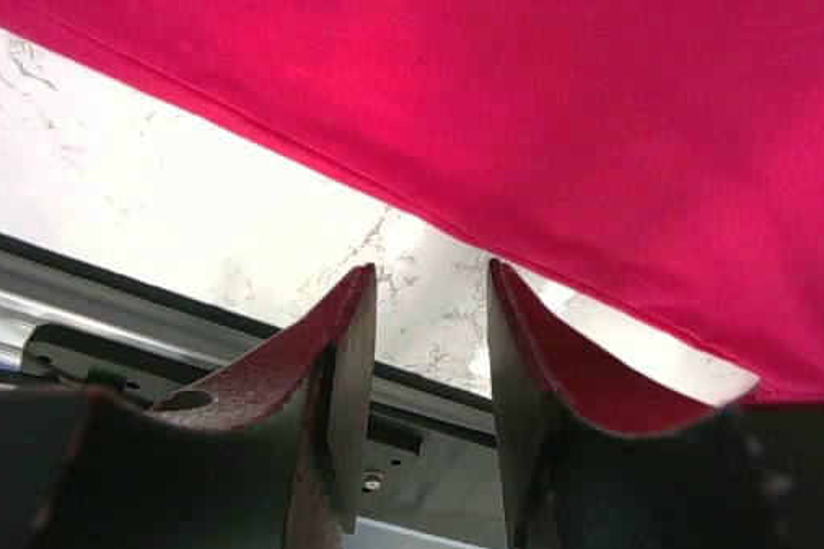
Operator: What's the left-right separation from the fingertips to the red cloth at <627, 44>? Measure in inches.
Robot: Right by 2.3 in
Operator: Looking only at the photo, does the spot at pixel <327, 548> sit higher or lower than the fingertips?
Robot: Lower
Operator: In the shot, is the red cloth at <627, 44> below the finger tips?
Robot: No
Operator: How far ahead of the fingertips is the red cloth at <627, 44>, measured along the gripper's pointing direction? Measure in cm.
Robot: 7.3 cm
